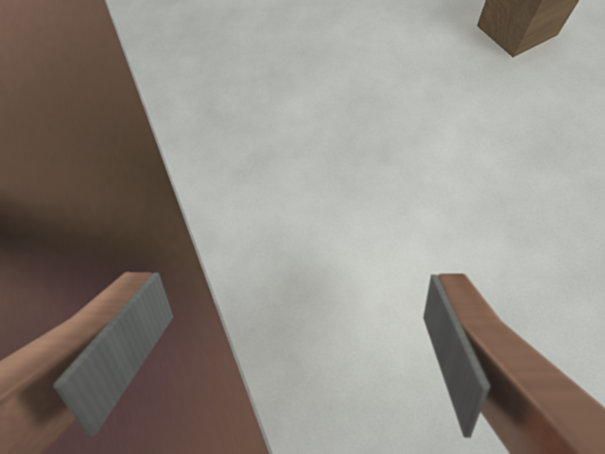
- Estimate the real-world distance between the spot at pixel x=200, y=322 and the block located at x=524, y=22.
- Looks like 0.848 meters.
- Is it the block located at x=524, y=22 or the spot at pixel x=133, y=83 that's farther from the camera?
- The spot at pixel x=133, y=83.
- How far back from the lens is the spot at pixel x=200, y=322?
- It's about 0.823 meters away.
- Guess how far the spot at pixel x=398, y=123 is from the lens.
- The camera is 0.172 meters from the spot at pixel x=398, y=123.
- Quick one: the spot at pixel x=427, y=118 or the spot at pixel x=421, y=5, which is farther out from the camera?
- I'd go with the spot at pixel x=421, y=5.
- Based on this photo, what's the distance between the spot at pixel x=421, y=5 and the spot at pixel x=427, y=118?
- Close to 0.100 meters.
